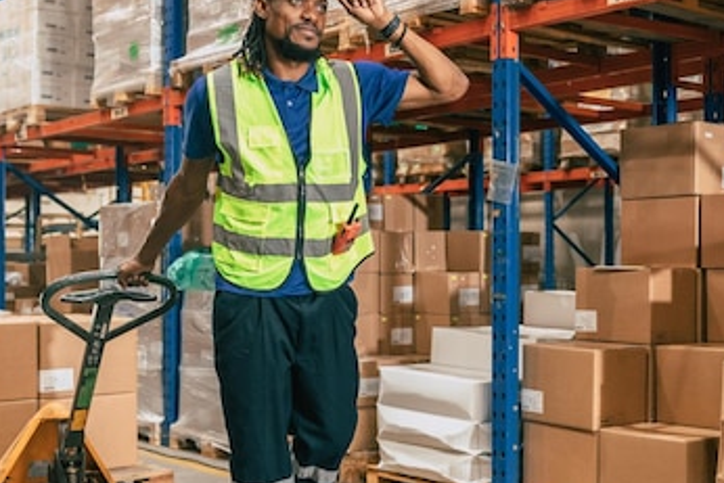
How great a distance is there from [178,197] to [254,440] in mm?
823

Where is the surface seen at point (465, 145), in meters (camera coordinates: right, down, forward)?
(1.16, -1.08, 12.59)

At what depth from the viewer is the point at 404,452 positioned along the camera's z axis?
18.7ft

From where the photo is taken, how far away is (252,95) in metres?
3.47

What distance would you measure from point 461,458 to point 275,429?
210 cm

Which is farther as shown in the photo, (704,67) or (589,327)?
(704,67)

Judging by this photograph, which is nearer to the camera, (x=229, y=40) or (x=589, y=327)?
(x=589, y=327)

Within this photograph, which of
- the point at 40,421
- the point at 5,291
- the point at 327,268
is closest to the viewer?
the point at 327,268

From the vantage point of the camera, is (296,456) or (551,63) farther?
(551,63)

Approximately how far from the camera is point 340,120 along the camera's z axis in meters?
3.55

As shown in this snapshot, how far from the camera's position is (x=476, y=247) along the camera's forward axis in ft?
25.3

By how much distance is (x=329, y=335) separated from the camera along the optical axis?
137 inches

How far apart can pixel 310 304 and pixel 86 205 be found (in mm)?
23684

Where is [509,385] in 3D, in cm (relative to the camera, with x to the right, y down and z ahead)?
(69, 67, 518)

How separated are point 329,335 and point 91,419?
218cm

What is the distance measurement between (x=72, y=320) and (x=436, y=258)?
3.12 meters

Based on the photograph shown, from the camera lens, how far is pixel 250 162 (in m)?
3.41

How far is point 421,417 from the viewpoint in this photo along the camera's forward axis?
5.60 m

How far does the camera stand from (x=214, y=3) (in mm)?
7085

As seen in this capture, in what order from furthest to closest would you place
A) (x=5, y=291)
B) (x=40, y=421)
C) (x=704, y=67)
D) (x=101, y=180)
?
1. (x=101, y=180)
2. (x=5, y=291)
3. (x=704, y=67)
4. (x=40, y=421)

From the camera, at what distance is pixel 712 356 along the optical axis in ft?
15.9

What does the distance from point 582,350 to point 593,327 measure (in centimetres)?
40

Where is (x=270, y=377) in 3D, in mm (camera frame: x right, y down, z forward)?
(-273, 411, 3408)
